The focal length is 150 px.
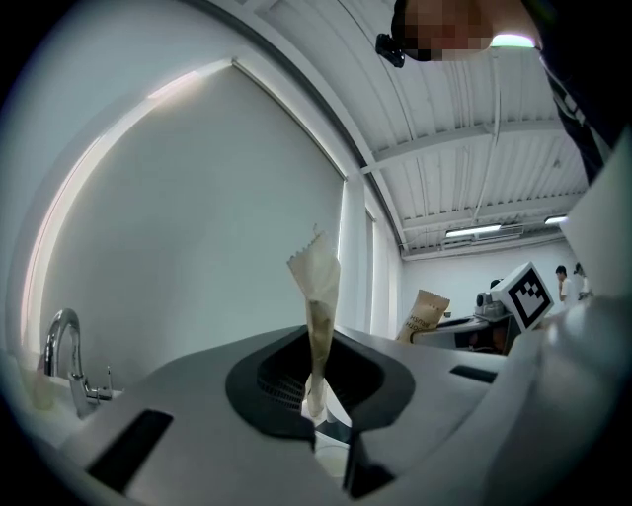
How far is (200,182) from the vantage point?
50.8 centimetres

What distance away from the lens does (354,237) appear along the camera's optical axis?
138.6 centimetres

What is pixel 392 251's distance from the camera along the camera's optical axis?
9.405ft

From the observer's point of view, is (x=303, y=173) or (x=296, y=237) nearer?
(x=296, y=237)

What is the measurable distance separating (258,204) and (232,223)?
189 millimetres

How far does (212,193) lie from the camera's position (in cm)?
55.1

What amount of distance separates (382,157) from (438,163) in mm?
888

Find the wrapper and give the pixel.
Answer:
(319,316)

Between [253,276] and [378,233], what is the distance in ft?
7.379

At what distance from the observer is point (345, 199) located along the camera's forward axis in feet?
5.273

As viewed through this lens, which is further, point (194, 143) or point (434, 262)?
point (434, 262)

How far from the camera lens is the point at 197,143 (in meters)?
0.478

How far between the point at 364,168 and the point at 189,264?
197.3 centimetres

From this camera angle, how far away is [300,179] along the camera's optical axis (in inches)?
41.28

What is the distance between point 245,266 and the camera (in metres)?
0.652

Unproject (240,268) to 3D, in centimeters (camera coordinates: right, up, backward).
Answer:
(-33.6, -7.1, -63.0)

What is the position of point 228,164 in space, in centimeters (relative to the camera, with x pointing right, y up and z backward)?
(-42.3, 43.4, -61.0)

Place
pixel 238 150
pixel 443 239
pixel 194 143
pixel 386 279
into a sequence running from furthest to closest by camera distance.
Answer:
pixel 443 239
pixel 386 279
pixel 238 150
pixel 194 143
